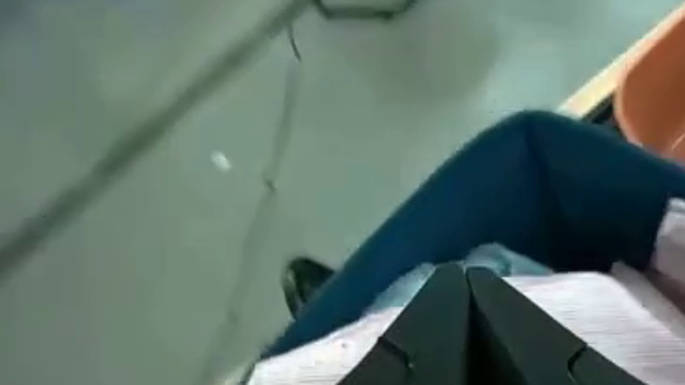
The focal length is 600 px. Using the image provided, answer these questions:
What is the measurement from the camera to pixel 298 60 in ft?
5.582

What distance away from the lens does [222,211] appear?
1614 mm

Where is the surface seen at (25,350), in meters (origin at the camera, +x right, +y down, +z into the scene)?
(-0.870, 0.438, 1.753)

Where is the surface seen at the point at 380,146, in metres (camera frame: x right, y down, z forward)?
(0.096, -0.112, 1.455)

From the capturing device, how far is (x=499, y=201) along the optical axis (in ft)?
0.822

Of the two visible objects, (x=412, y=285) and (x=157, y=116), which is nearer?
(x=412, y=285)

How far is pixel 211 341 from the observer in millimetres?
1471

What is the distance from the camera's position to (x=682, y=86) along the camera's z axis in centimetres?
29.7

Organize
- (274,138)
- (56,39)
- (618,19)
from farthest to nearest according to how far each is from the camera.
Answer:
(56,39), (274,138), (618,19)

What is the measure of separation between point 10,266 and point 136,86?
0.668 m

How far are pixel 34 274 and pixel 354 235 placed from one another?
3.458ft

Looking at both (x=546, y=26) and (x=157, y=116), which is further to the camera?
(x=157, y=116)

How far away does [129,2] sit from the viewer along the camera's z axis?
7.242 ft

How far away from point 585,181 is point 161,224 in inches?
62.34

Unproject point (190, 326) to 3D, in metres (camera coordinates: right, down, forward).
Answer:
(-0.366, 0.328, 1.517)

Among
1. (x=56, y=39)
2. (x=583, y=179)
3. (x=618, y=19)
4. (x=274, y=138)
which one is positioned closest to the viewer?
(x=583, y=179)

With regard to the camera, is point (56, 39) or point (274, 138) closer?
point (274, 138)

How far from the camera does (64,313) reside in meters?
1.744

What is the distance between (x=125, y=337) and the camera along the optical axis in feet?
5.252

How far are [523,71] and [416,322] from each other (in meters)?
1.365

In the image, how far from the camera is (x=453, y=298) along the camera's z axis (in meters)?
0.089

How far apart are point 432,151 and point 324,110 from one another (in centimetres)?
34.5
